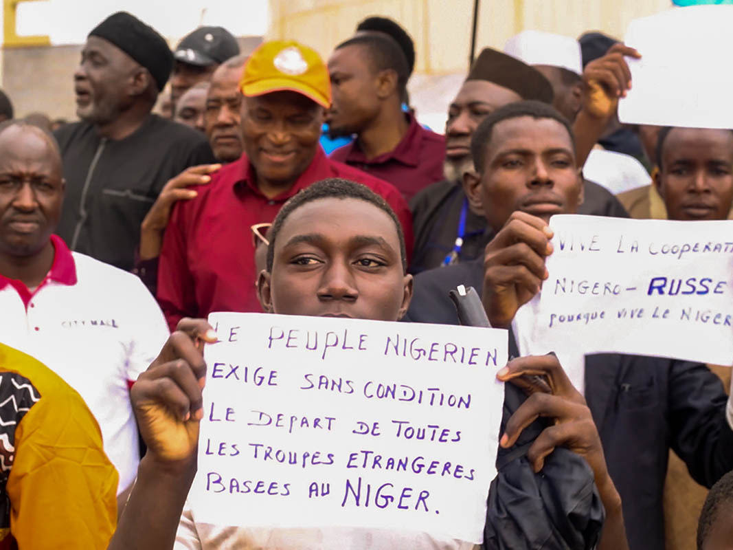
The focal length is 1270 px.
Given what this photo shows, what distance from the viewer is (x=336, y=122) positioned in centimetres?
626

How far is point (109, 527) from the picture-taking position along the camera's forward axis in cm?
301

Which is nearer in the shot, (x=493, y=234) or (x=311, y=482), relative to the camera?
(x=311, y=482)

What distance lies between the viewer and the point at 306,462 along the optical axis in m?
2.55

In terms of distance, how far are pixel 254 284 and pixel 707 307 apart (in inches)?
75.1

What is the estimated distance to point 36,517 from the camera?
2.87 meters

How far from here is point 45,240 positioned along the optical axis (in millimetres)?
4723

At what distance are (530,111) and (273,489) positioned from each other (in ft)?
7.32

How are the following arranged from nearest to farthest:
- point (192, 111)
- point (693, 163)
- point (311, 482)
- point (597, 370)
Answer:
point (311, 482)
point (597, 370)
point (693, 163)
point (192, 111)

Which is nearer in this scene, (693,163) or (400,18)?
(693,163)

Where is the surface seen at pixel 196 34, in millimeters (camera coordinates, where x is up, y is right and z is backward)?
(1637, -1158, -8622)

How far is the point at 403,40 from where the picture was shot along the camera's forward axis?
24.0ft

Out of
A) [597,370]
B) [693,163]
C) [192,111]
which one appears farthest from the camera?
[192,111]

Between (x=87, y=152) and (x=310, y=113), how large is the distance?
4.79 feet

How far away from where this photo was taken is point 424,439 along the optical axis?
2580mm

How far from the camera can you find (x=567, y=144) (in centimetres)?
423

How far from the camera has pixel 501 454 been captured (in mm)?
2704

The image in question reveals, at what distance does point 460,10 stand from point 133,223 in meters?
3.46

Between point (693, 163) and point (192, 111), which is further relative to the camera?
point (192, 111)

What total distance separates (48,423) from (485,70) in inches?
135

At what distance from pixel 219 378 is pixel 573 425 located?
0.73 meters

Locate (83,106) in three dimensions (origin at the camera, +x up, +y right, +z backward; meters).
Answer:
(0.86, -1.44, -6.47)

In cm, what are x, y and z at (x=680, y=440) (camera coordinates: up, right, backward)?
(-51, 96, -390)
